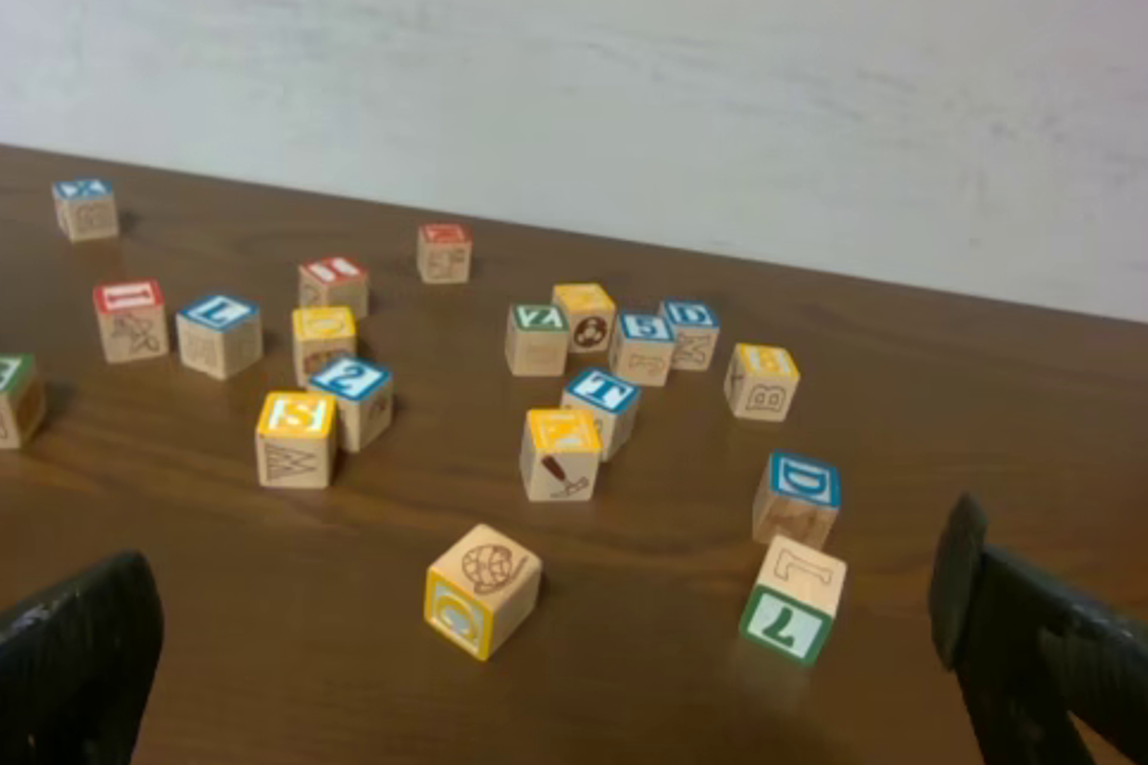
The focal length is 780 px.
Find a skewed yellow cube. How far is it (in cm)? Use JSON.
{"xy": [484, 573], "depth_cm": 27.1}
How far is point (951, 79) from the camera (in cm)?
54.5
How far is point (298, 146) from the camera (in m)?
0.605
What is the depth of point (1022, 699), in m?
0.083
